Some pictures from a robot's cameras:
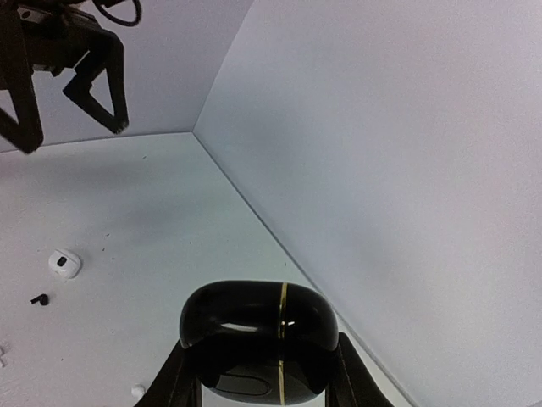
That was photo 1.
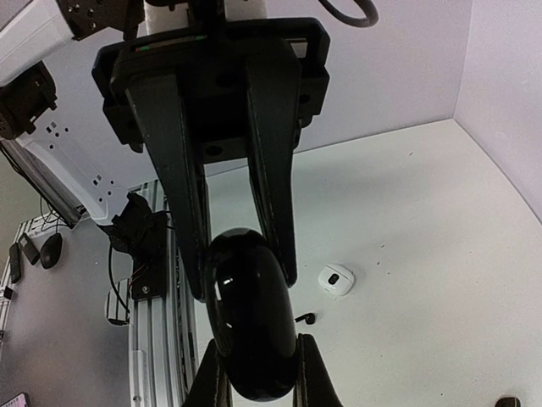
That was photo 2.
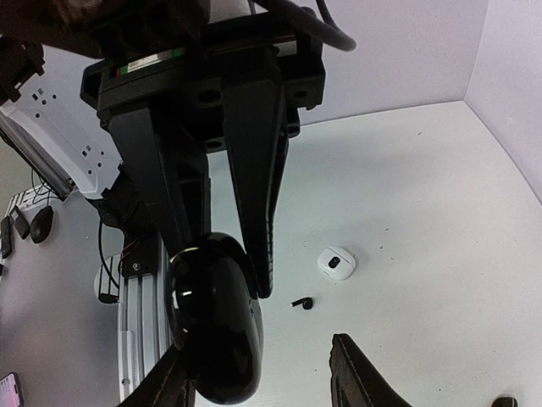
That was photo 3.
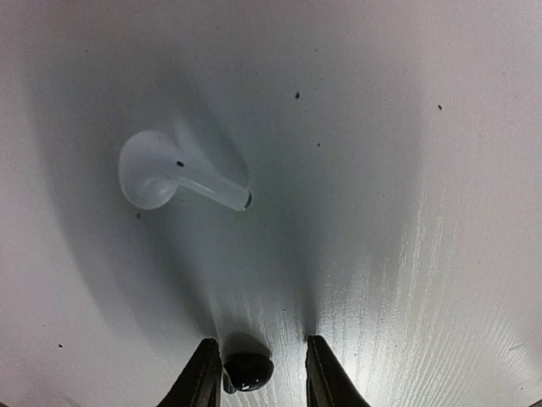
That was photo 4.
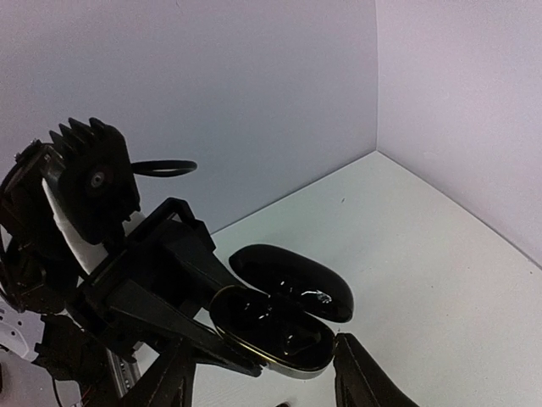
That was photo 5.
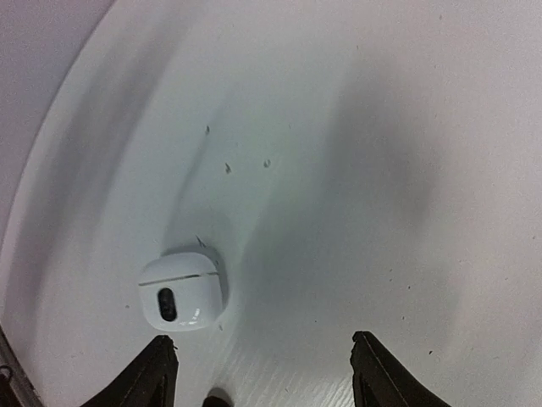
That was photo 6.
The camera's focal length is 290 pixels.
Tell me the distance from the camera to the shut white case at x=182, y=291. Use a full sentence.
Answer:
The shut white case at x=182, y=291 sits 14.8 centimeters from the camera.
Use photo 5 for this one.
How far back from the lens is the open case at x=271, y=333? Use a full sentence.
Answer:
The distance from the camera to the open case at x=271, y=333 is 10.4 centimeters.
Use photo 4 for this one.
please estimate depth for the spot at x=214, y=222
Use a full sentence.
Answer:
Relative to the camera, the spot at x=214, y=222 sits at a depth of 7.7 centimeters.
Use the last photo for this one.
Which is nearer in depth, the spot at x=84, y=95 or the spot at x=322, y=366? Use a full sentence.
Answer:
Of the spot at x=84, y=95 and the spot at x=322, y=366, the lower depth value goes to the spot at x=322, y=366.
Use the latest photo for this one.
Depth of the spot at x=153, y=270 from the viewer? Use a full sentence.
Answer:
The spot at x=153, y=270 is at a depth of 16.1 centimeters.
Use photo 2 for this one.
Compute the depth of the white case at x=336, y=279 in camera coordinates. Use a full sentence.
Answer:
The white case at x=336, y=279 sits 43.3 centimeters from the camera.
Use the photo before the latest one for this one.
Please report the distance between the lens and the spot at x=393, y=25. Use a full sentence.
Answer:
The camera sees the spot at x=393, y=25 at a depth of 49.6 centimeters.
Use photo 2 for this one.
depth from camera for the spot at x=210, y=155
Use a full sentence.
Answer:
The distance between the lens and the spot at x=210, y=155 is 14.3 centimeters.
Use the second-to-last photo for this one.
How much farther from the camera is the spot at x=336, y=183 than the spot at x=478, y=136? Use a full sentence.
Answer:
The spot at x=336, y=183 is farther from the camera than the spot at x=478, y=136 by 21.5 centimeters.
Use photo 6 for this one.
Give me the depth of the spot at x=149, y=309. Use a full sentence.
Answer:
Relative to the camera, the spot at x=149, y=309 sits at a depth of 15.6 centimeters.
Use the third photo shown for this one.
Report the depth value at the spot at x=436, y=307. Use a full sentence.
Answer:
The spot at x=436, y=307 lies at roughly 36.3 centimeters from the camera.
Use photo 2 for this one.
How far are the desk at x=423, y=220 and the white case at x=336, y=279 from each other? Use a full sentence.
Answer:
Measured in 3D, the distance from the desk at x=423, y=220 to the white case at x=336, y=279 is 21.1 centimeters.
